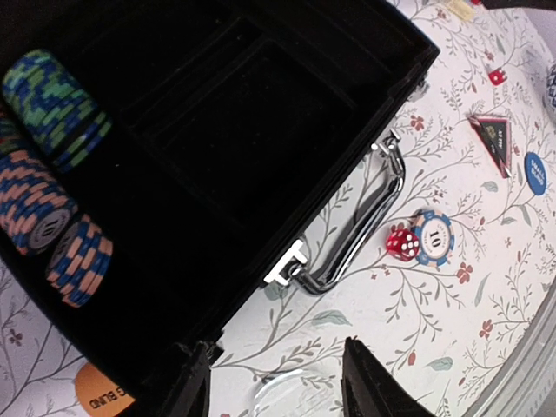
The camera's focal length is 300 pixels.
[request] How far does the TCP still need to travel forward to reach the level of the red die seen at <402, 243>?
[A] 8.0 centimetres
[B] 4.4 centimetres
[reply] [A] 8.0 centimetres
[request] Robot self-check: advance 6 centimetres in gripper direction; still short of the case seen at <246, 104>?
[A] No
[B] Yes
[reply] [B] Yes
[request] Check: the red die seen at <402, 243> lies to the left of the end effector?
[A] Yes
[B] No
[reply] [B] No
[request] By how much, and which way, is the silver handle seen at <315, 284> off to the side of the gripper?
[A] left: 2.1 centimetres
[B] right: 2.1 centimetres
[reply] [B] right: 2.1 centimetres
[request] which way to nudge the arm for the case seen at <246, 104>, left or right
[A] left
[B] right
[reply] [A] left
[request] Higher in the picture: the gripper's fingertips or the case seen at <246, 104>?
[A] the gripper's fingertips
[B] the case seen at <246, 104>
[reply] [B] the case seen at <246, 104>
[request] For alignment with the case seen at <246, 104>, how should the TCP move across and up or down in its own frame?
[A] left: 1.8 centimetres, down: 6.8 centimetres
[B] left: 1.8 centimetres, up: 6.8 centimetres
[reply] [B] left: 1.8 centimetres, up: 6.8 centimetres
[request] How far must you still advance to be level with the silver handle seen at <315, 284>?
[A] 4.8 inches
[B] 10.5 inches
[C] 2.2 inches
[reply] [C] 2.2 inches
